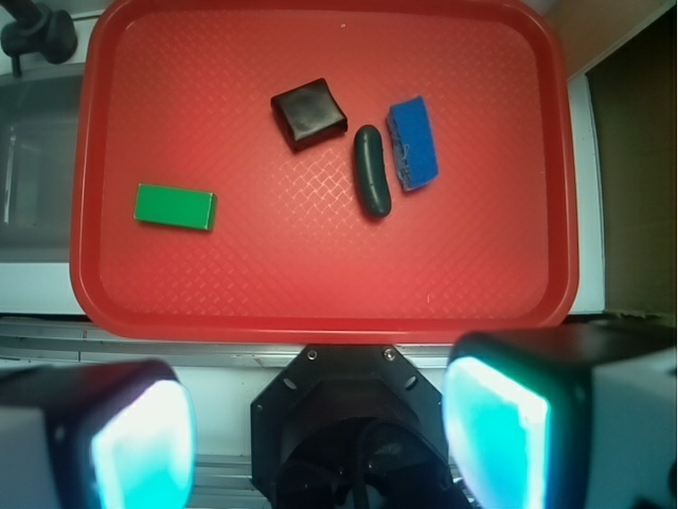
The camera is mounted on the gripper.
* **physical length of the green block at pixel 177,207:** 6.2 centimetres
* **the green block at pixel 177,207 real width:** 2.9 centimetres
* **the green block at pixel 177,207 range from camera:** 26.4 centimetres
